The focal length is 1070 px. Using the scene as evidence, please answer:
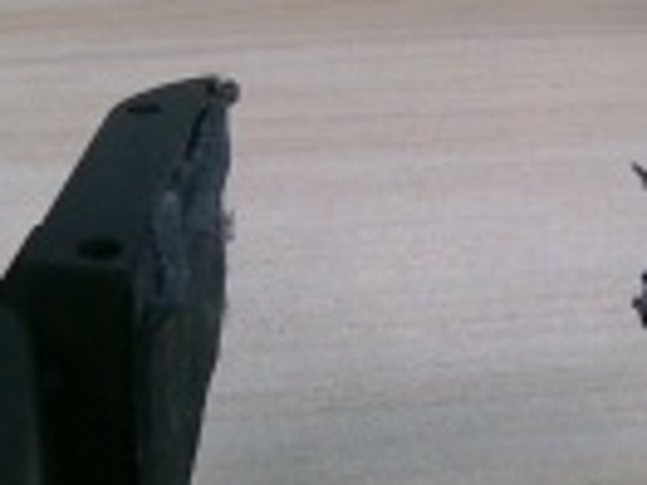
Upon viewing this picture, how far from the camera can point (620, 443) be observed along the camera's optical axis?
0.14 m

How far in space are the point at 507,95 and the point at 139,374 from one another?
0.350 feet

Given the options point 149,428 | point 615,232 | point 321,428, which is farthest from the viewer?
point 615,232

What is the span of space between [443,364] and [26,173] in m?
0.06

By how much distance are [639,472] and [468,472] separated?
0.02 meters

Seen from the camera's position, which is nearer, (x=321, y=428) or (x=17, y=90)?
(x=321, y=428)

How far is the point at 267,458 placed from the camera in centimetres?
13.1

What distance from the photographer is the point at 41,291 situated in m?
0.07

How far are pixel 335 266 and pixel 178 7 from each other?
5.4 cm

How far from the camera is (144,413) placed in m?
0.08

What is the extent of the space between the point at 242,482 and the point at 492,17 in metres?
0.09

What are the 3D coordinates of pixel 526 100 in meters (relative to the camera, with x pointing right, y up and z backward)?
(0.033, 0.023, -0.168)

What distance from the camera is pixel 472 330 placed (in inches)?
5.67

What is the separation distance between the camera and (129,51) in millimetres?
164

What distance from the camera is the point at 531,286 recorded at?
0.488ft

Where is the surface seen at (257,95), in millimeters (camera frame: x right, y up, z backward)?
(-10, 23, -162)

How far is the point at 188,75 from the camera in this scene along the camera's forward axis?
16.4cm

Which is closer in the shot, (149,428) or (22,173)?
(149,428)

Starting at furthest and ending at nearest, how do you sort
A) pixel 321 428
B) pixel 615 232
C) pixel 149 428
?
pixel 615 232
pixel 321 428
pixel 149 428

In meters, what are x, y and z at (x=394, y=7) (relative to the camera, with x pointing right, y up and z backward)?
(0.012, 0.040, -0.177)

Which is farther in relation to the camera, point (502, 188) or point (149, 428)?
point (502, 188)

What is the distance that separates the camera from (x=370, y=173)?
0.16 metres

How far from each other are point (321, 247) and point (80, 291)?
0.08 metres
